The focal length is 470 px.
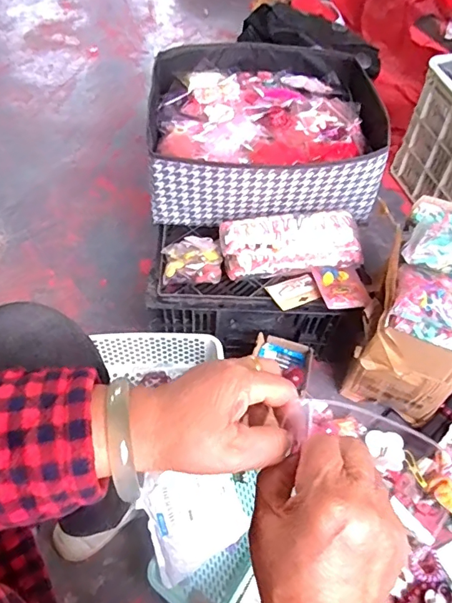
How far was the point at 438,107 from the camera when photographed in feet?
3.52

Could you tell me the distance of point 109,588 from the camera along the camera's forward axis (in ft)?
2.35

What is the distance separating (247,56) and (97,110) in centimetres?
68.5

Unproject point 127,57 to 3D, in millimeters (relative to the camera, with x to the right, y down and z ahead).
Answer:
(-340, -839, 1626)

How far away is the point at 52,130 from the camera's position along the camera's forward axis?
4.494 ft

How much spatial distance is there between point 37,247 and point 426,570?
1001mm

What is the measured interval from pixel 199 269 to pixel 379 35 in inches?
53.25

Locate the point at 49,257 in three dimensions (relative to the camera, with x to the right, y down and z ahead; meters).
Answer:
(-0.409, -0.102, 1.099)

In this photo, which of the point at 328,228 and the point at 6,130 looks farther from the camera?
the point at 6,130

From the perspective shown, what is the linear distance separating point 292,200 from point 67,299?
1.766 feet

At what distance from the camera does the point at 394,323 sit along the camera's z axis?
71.7 cm

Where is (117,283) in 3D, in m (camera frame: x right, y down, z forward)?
(-0.241, -0.040, 1.056)

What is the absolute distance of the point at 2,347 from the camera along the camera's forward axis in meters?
0.40

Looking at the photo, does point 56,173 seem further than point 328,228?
Yes

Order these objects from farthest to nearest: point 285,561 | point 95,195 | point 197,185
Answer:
point 95,195, point 197,185, point 285,561

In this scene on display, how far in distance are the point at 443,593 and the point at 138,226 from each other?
3.025 feet

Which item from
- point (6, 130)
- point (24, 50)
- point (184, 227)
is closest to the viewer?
point (184, 227)

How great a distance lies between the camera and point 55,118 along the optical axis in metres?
1.40

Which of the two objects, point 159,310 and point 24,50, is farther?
point 24,50

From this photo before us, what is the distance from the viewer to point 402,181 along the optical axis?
1.26 metres

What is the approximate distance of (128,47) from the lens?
5.495 ft

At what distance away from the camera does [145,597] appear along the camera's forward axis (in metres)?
0.70

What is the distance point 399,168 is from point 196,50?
62.6cm
